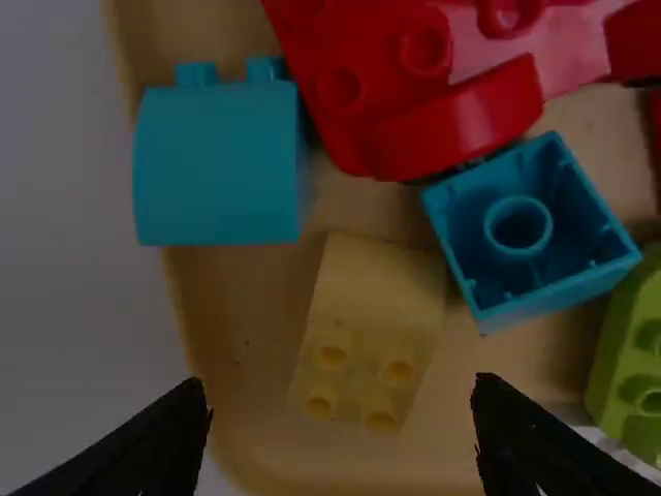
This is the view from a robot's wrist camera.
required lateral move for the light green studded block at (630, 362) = right
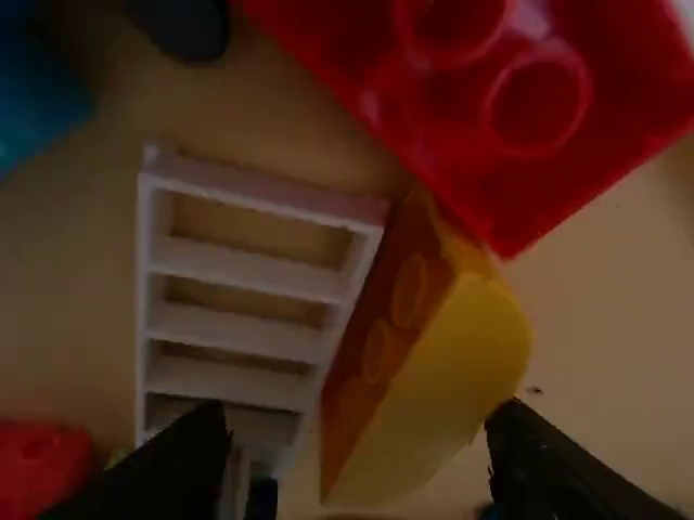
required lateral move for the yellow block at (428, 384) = right
